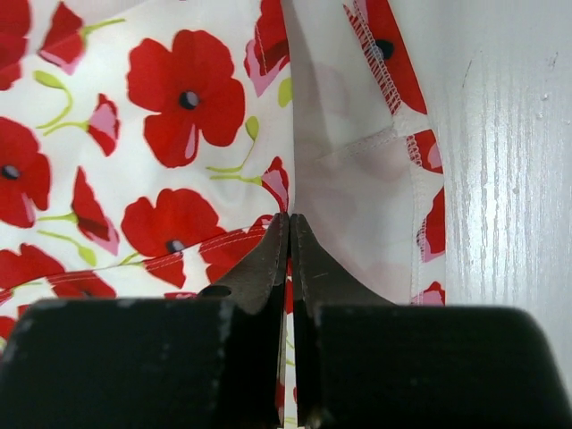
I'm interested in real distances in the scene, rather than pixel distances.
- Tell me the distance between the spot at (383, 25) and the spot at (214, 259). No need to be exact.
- 6 inches.
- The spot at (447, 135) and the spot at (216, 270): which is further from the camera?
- The spot at (216, 270).
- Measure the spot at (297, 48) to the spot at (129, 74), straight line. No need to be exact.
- 4 inches.
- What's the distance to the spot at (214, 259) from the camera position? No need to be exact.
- 8 inches.
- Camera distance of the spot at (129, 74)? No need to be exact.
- 7 inches.
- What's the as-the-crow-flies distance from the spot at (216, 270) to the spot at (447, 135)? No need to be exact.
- 6 inches.
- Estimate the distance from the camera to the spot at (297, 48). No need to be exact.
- 7 inches.
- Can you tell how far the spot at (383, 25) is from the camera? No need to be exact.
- 6 inches.
